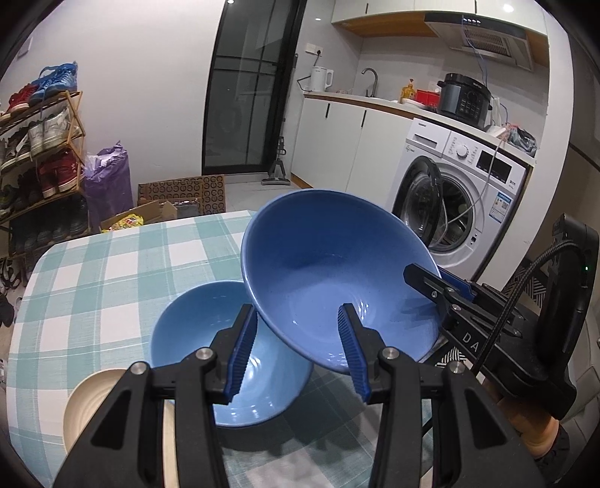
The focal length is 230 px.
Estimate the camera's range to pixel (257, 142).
About 1863 mm from the camera.

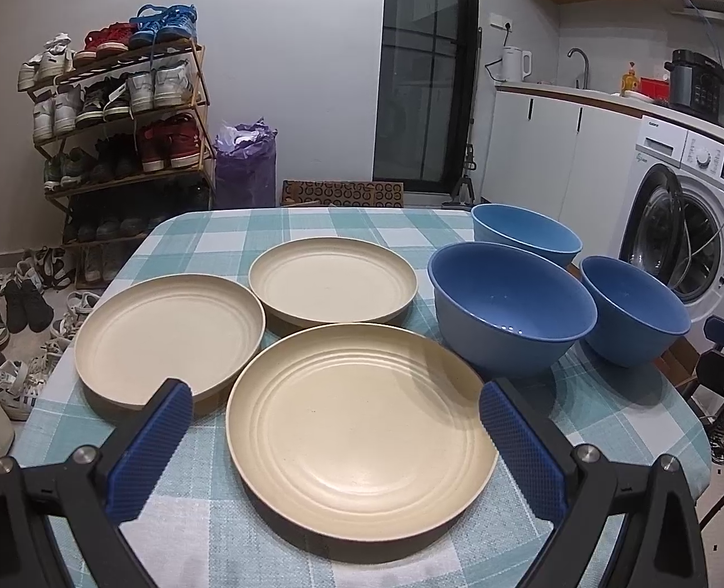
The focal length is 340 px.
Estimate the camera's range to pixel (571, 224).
About 1388 mm from the camera.

